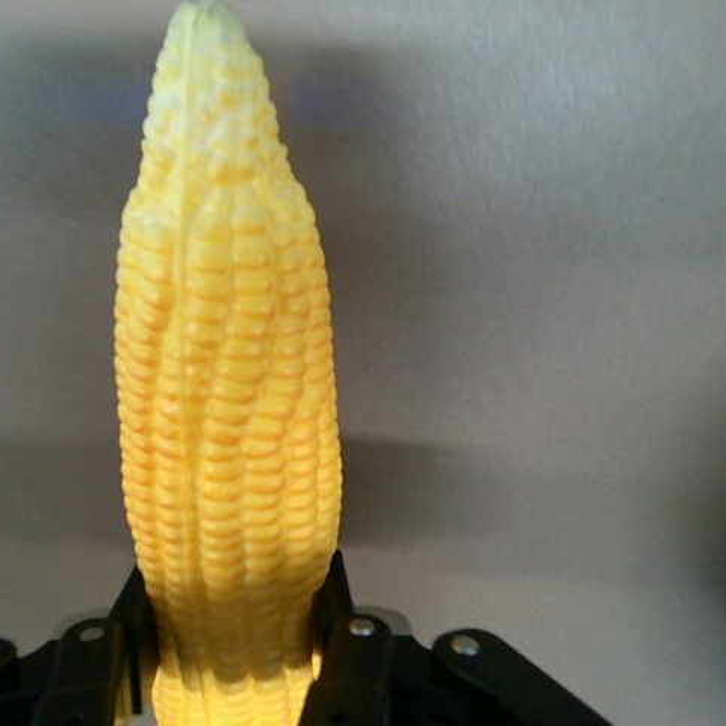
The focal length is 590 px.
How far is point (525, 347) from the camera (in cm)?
14.2
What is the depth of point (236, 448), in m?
0.107
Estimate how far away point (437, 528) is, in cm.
16.7
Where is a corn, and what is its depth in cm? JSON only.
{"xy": [224, 359], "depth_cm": 10.2}
